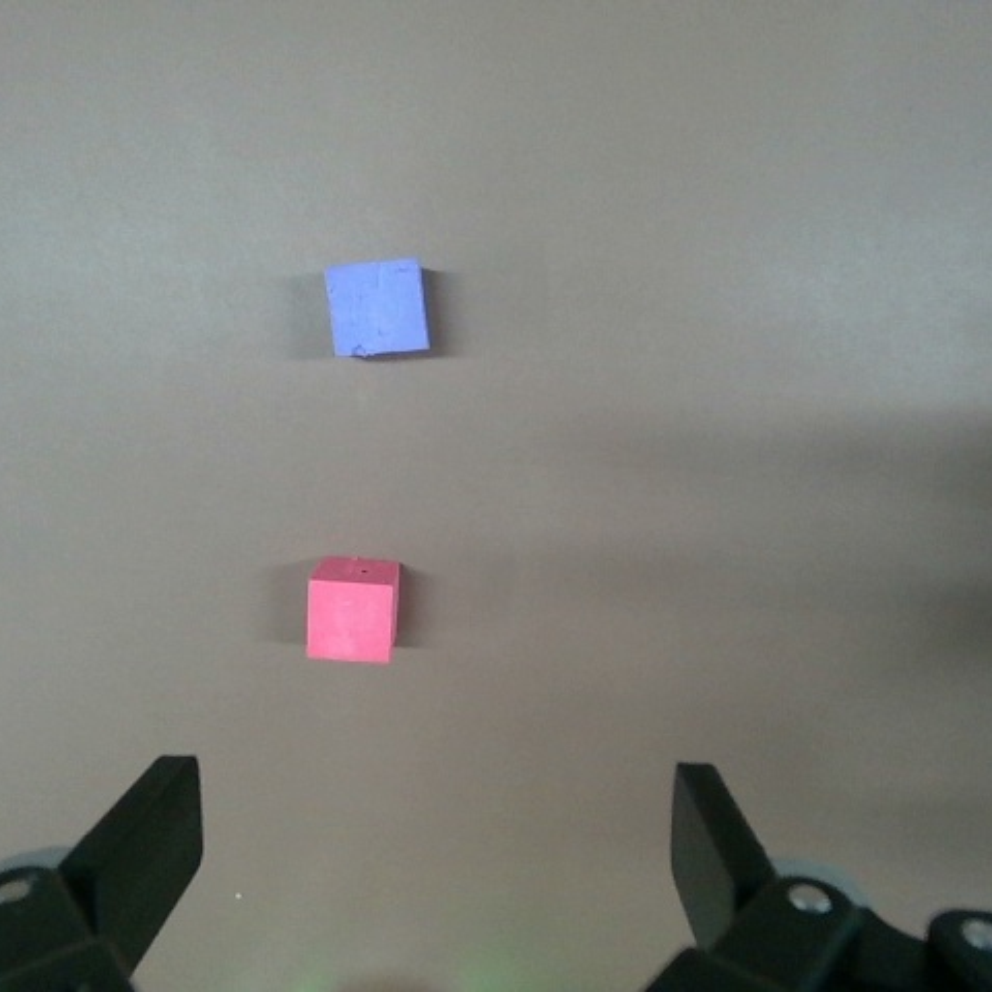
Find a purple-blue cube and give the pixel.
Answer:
(x=381, y=308)
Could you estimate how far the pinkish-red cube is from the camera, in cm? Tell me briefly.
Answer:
Roughly 56.7 cm.
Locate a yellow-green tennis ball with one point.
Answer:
I can't spot any yellow-green tennis ball.
